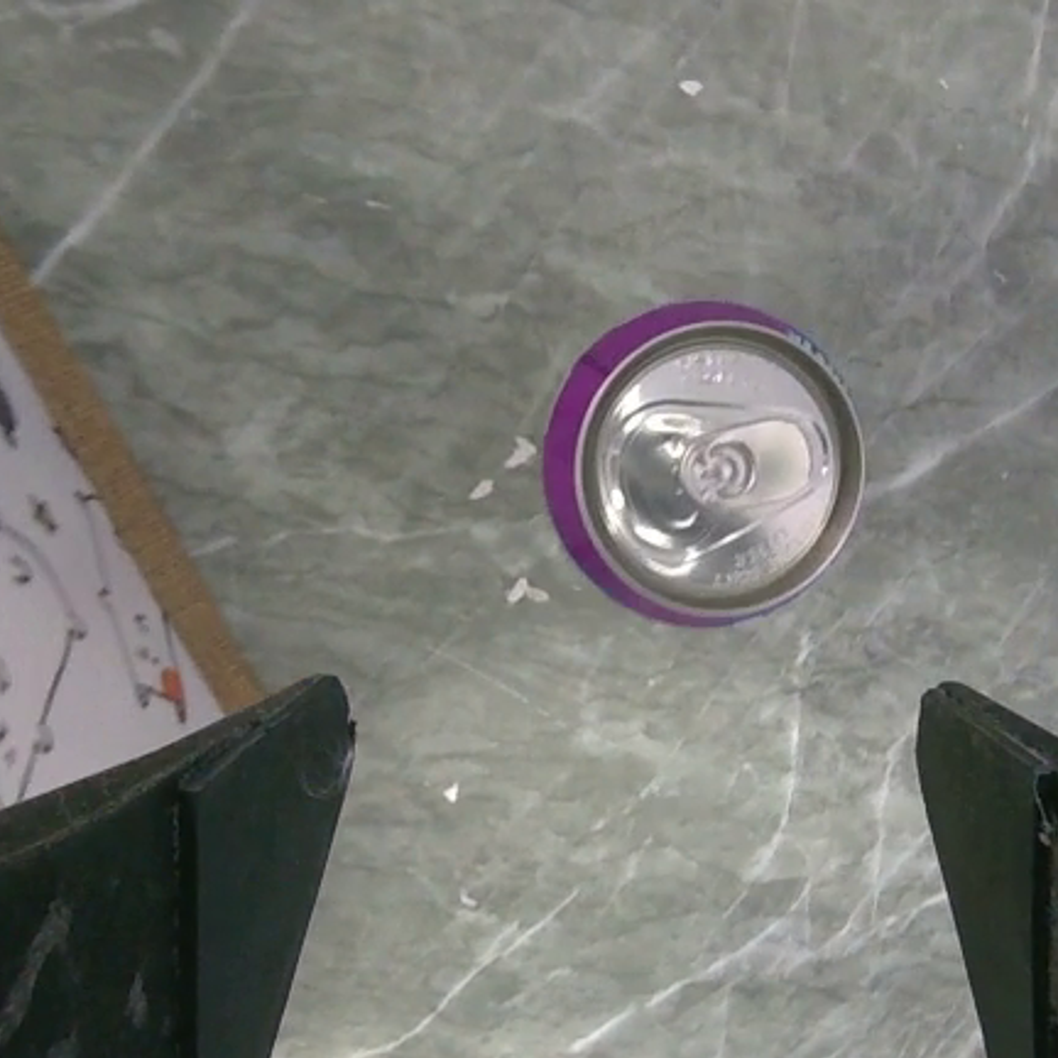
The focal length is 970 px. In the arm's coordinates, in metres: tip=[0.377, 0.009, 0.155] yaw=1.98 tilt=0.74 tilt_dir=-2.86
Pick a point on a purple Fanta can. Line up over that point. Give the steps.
Purple Fanta can: pixel (704, 446)
Going straight down, the gripper lands at: (604, 563)
Offset right in the image ≈ 0.013 m
Offset up in the image ≈ 0.037 m
Image right, in the arm's axes = (cos(yaw), sin(yaw)) = (cos(1.98), sin(1.98)) = (-0.398, 0.917)
Image up, in the arm's axes = (-sin(yaw), cos(yaw)) = (-0.917, -0.398)
Move = offset right × image right + offset up × image up = 0.013 × (-0.398, 0.917) + 0.037 × (-0.917, -0.398) = (-0.039, -0.003) m
Goal = tip + move = (0.377, 0.009) + (-0.039, -0.003) = (0.338, 0.006) m
Distance to move = √((-0.039)² + (-0.003)²) = 0.039 m
Already lined up (within 0.02 m)? 0.039 ≥ 0.02, so no
